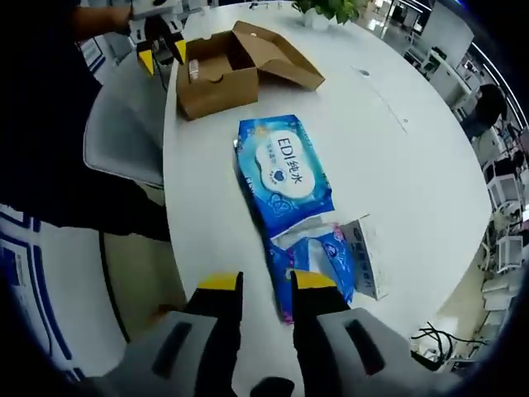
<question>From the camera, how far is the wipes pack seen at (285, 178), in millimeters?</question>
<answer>241</answer>
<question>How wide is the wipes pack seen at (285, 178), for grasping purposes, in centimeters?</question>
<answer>11.2</answer>
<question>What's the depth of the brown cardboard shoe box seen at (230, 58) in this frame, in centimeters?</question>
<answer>40.3</answer>
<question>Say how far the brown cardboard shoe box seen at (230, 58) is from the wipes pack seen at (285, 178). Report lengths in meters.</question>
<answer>0.448</answer>
